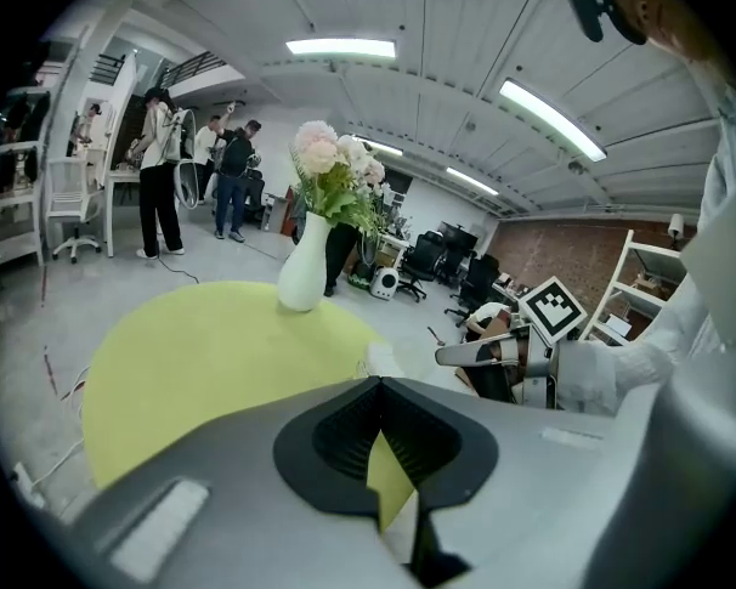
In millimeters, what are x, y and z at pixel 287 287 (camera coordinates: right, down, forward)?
(-161, -14, 351)

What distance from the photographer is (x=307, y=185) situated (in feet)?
0.962

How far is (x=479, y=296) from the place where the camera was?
251.5cm

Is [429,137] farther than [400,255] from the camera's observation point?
Yes

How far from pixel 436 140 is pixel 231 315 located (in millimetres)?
4166

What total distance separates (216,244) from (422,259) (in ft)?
9.959

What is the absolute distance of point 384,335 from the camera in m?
1.654

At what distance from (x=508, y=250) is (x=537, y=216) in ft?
3.660

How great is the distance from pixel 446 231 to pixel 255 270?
4472 mm

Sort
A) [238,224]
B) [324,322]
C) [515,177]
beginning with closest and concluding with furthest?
[324,322] → [238,224] → [515,177]

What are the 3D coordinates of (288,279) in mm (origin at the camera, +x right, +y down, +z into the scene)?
(-157, -29, 349)

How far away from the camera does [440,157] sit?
3220 millimetres

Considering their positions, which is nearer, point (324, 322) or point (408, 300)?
point (324, 322)

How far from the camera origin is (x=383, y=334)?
65.40 inches

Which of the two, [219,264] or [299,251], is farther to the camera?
[219,264]

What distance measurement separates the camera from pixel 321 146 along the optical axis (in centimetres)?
20.2

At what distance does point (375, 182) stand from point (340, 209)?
8.3 centimetres

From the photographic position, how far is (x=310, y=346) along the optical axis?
302 millimetres

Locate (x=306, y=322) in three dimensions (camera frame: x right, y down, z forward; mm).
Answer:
(-123, 56, 358)

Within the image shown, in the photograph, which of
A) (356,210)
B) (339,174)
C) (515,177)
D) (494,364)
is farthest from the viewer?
(515,177)

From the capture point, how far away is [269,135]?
9.152 ft

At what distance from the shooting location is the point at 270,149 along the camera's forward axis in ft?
9.462

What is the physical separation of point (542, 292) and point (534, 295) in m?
0.011
